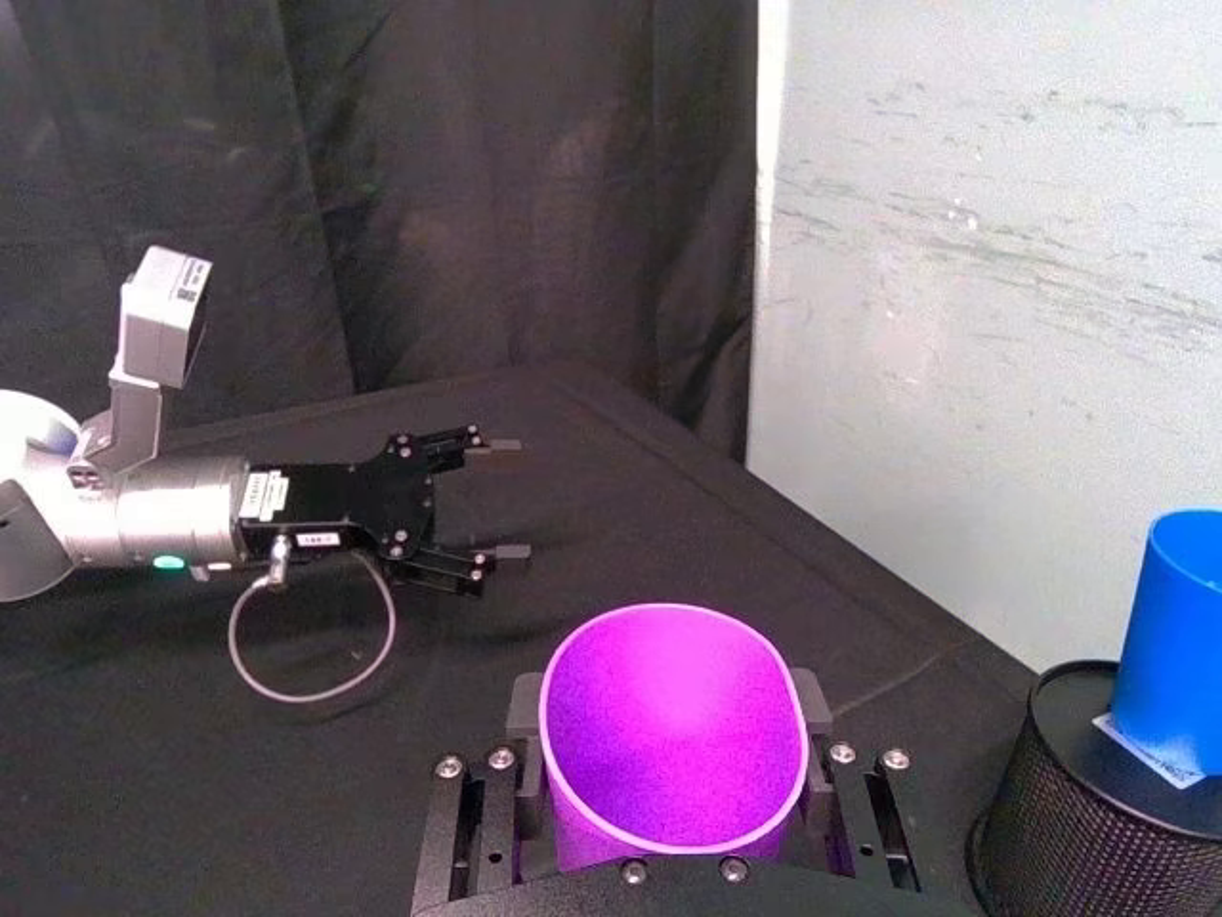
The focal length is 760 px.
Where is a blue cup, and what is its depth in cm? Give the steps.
Pixel: (1169, 682)
Edges: (1166, 516), (1166, 761)
Apparent size = 761 - 516 = 245 px
Real size ≈ 8.9 cm
Distance = focal length × real size / apparent size = 760 × 8.9 / 245 = 27.6 cm
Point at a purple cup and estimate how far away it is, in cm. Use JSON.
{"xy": [673, 726], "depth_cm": 16.7}
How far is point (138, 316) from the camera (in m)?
0.282
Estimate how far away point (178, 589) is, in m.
0.522
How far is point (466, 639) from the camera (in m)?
0.478
